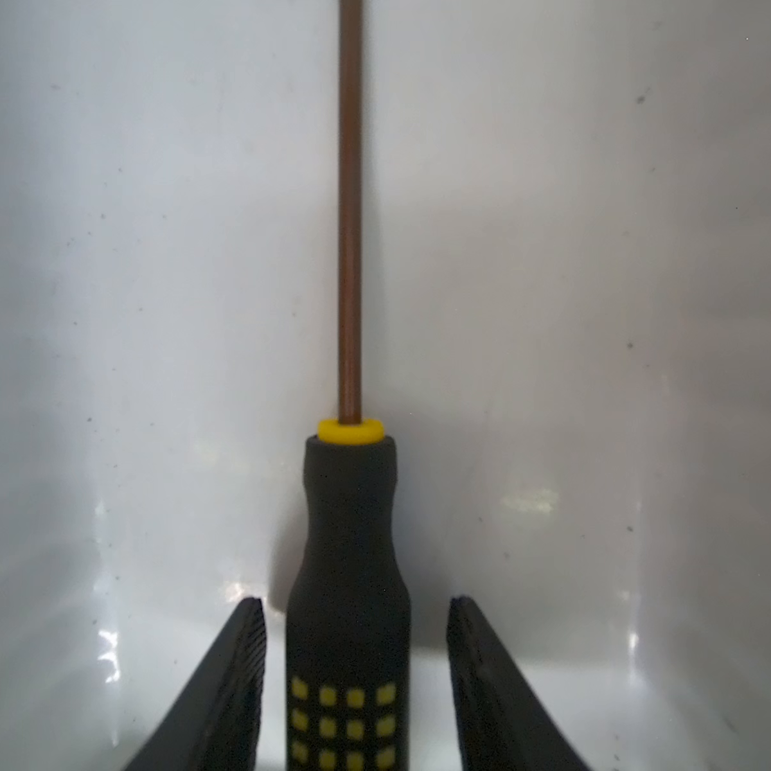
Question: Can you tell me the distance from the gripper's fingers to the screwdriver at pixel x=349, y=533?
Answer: Approximately 23 mm.

